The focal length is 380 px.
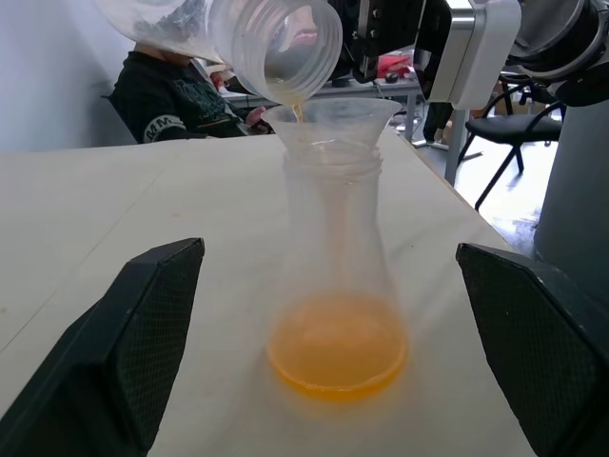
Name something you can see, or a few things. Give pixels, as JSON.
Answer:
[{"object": "clear funnel", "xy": [331, 119]}, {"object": "clear bottle", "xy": [335, 275]}]

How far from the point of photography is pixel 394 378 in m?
0.205

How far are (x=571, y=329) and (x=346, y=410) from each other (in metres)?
0.153

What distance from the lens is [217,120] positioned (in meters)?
1.062

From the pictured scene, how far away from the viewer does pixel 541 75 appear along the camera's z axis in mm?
297

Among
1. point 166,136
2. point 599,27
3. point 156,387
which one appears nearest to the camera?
point 156,387

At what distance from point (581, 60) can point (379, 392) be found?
0.284 metres

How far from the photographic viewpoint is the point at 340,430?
0.599 ft

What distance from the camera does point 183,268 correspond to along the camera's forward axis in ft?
0.273

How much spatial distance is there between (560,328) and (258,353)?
0.188 metres

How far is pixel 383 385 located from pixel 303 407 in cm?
4.4

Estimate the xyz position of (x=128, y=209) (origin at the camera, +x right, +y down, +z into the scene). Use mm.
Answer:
(-207, -24, 444)

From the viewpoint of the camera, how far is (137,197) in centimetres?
48.2

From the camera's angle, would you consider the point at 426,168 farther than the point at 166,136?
No

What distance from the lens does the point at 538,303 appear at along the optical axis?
0.068m

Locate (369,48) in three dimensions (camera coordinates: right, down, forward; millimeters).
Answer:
(34, -94, 191)

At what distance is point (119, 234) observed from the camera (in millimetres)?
389
